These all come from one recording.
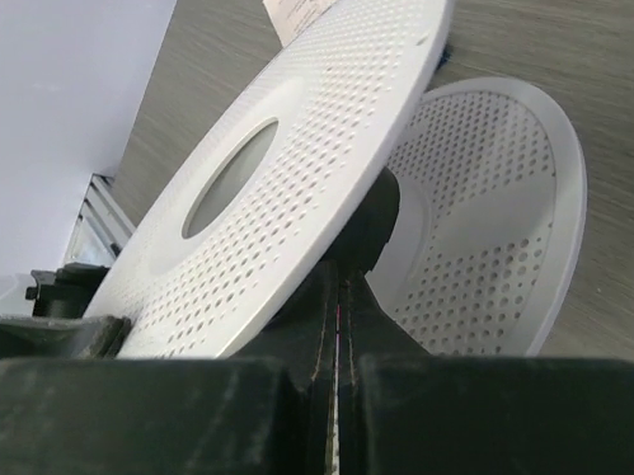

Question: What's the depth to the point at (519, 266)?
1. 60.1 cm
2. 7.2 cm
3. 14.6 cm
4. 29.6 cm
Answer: 3

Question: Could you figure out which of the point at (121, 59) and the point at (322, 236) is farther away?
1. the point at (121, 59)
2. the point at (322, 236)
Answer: 1

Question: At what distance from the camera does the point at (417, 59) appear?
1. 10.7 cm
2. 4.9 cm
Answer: 1

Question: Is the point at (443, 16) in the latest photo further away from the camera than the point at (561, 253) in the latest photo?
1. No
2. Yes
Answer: 1

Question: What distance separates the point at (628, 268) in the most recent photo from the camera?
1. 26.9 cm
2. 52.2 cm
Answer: 1

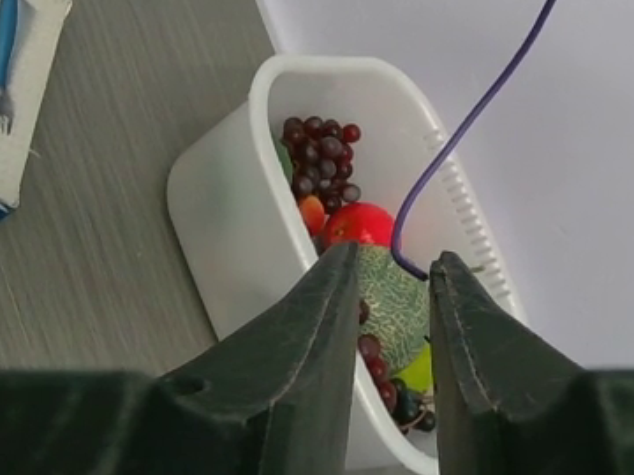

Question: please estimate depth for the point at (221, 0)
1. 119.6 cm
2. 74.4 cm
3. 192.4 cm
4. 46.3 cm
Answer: 2

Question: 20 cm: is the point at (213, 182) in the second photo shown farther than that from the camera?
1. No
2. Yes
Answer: 2

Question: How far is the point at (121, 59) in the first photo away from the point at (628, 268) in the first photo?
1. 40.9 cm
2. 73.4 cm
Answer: 2

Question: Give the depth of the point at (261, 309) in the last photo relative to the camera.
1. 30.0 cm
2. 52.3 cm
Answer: 2

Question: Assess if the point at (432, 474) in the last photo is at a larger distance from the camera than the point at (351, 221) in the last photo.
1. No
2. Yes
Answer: 1

